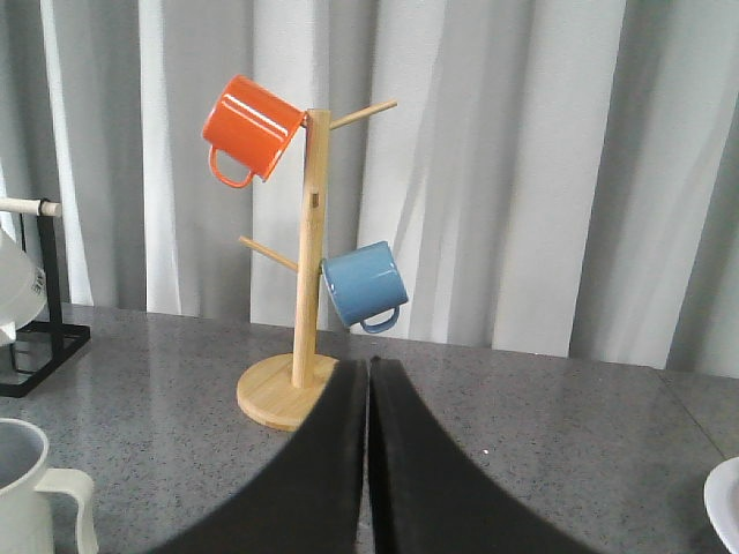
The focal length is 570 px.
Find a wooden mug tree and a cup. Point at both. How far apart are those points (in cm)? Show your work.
Wooden mug tree: at (281, 387), depth ≈ 58.5 cm
Cup: at (363, 279), depth ≈ 52.9 cm
Gap across the image ≈ 14.0 cm
Depth gap = 58.5 - 52.9 = 5.6 cm
Total distance = √(gap across the image² + depth gap²) = √(14.0² + 5.6²) = 15.1 cm
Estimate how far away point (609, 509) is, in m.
0.48
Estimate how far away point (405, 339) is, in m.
0.73
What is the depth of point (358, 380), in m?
0.11
